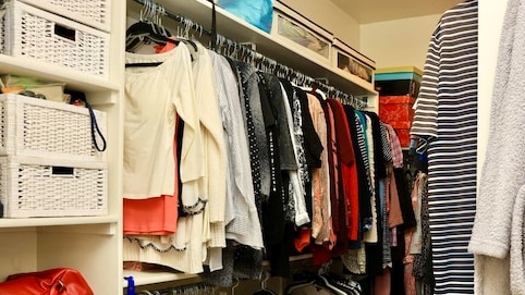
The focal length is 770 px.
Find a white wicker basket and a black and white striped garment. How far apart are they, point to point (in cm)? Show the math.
White wicker basket: pixel (53, 39), depth ≈ 220.7 cm
Black and white striped garment: pixel (450, 155), depth ≈ 217.6 cm
Difference across the image ≈ 117.5 cm
Depth difference = 220.7 − 217.6 = 3.1 cm
Distance = √(difference across the image² + depth difference²) = √(117.5² + 3.1²) = 117.5 cm
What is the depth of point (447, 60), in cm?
219.7
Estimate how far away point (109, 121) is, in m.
2.395
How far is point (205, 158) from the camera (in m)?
2.599
